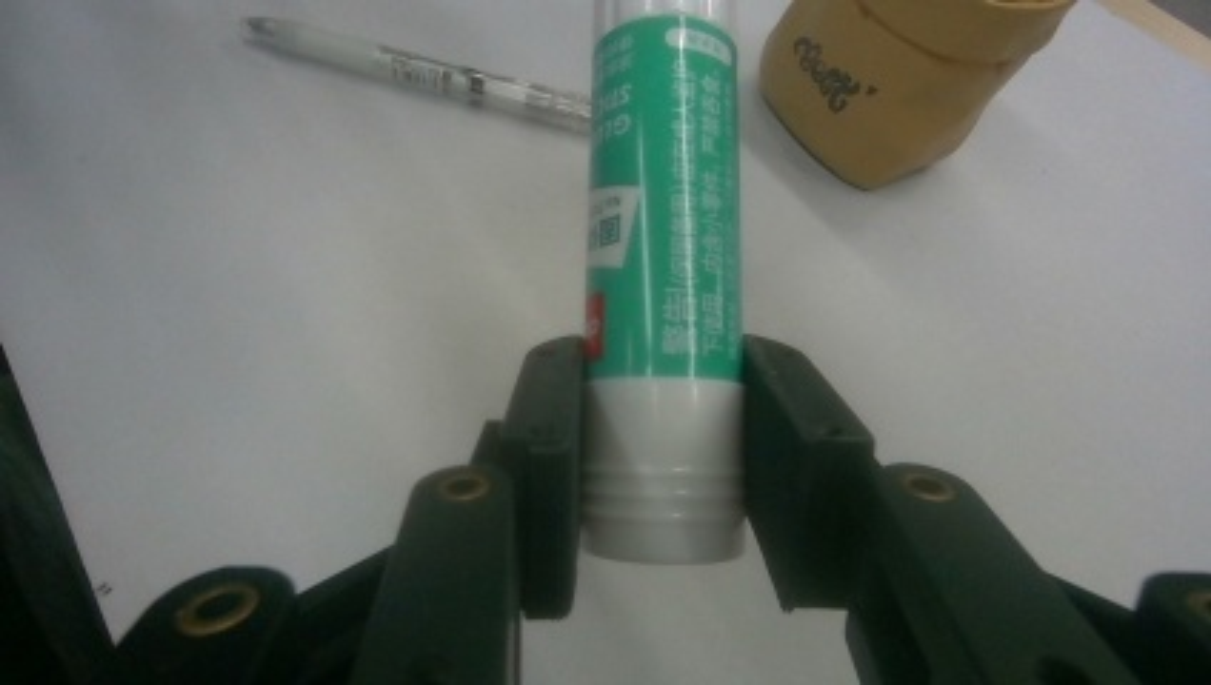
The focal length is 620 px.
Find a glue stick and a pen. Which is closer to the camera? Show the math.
Glue stick: at (661, 306), depth ≈ 7.7 cm
Pen: at (552, 107), depth ≈ 23.1 cm
Compare the depths: 7.7 < 23.1
Answer: glue stick
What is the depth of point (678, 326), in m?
0.08
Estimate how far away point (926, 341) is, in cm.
20.8
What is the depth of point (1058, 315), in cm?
22.2
